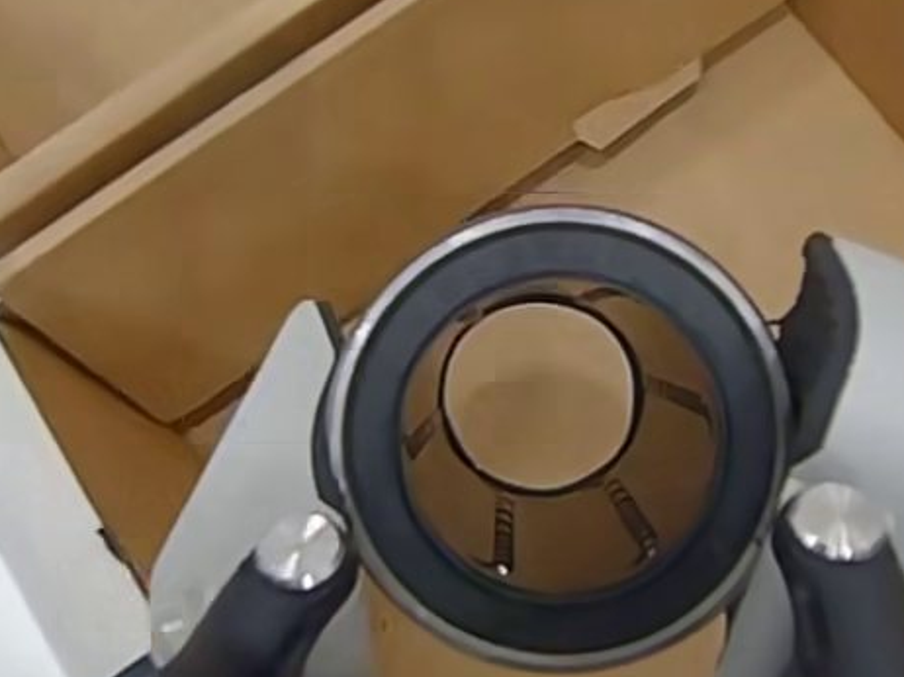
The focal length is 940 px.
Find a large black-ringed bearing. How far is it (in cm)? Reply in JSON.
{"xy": [587, 261], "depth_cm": 10.6}
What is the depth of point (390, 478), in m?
0.104
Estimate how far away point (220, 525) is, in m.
0.096
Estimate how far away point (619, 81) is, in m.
0.233
